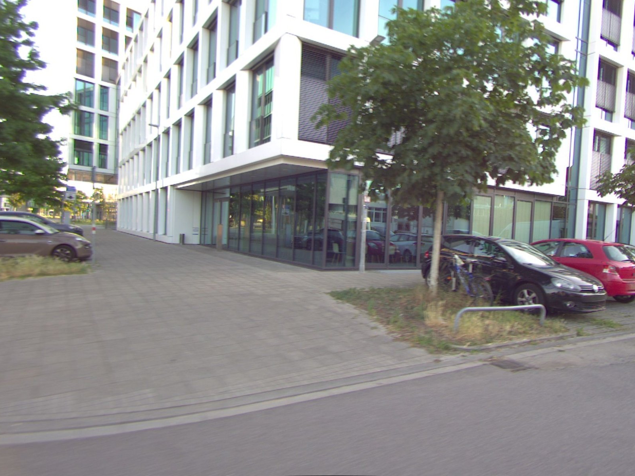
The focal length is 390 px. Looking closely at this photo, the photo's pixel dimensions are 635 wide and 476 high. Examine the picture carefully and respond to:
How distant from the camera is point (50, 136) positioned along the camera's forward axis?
34.7ft

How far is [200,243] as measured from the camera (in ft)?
72.7

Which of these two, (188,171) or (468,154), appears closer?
(468,154)

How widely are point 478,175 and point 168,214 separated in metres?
20.0

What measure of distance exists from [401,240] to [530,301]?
39.8 ft

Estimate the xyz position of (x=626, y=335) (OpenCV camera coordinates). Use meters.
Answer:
(5.15, 1.56, 6.28)

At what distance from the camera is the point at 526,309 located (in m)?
7.31

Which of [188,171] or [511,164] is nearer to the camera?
[511,164]

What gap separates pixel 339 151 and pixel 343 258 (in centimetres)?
700

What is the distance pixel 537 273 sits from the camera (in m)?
7.45

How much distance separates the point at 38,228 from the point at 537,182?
13626mm

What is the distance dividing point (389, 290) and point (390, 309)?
6.93ft

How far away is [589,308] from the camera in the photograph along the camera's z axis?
25.9 ft

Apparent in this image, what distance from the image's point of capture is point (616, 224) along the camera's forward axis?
20.9 metres

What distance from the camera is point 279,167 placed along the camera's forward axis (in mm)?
13729

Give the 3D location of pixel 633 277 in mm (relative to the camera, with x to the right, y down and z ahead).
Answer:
(7535, 894, 8997)

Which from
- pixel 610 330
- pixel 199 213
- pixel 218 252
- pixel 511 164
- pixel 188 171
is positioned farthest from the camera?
pixel 199 213

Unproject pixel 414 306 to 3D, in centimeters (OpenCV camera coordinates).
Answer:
(171, 115, 681)

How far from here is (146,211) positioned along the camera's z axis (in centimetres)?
3029

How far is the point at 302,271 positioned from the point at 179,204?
48.2ft

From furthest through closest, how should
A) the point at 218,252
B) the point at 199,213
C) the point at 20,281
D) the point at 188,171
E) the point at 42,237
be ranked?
the point at 199,213, the point at 188,171, the point at 218,252, the point at 42,237, the point at 20,281

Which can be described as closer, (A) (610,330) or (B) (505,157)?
(B) (505,157)

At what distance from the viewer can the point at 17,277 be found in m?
9.22
